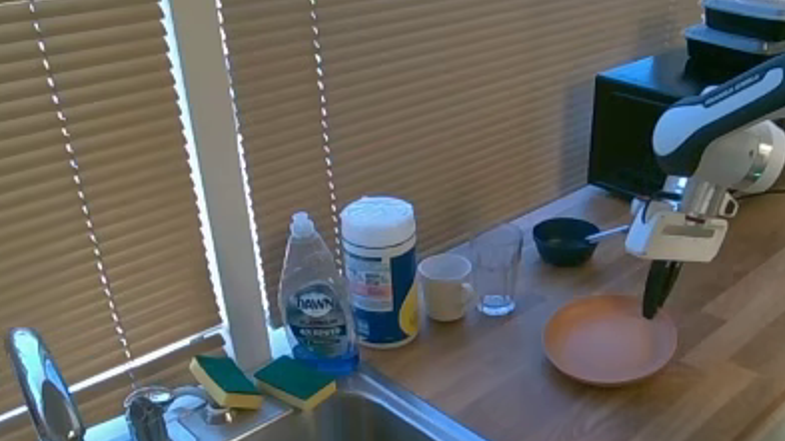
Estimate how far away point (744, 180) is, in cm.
103.2
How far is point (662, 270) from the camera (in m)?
1.180
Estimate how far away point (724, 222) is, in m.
1.200
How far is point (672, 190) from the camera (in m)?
1.139
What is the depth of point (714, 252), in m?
1.232
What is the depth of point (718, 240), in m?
1.224
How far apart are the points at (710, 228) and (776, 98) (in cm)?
35.2
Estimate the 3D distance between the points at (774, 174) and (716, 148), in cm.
9.7
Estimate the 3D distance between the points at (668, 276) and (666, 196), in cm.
13.3
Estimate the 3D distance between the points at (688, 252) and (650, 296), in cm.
8.5
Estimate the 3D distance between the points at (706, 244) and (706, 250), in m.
0.011
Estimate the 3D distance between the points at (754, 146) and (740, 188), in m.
0.062
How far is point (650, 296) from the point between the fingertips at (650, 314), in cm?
3.2
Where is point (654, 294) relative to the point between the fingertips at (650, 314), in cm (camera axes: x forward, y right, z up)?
-2.4, 0.0, 3.0
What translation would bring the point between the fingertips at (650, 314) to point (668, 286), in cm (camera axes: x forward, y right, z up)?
-1.9, 2.2, 4.2
